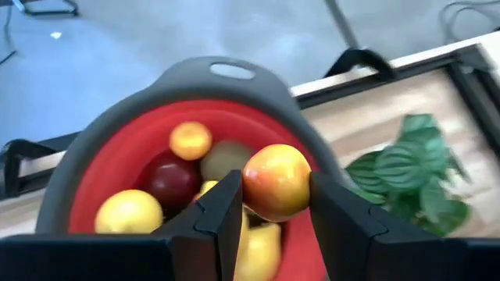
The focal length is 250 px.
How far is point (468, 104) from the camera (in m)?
0.464
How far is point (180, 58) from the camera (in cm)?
137.6
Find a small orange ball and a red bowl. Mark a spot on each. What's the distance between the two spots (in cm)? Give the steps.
Small orange ball: pixel (190, 135), depth ~ 19.5 cm
Red bowl: pixel (237, 123), depth ~ 21.1 cm
Offset across the image ~ 3.7 cm
Depth offset = 21.1 - 19.5 = 1.6 cm
Straight-line distance = sqrt(offset across the image**2 + depth offset**2) = sqrt(3.7**2 + 1.6**2) = 4.0 cm
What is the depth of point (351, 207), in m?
0.072
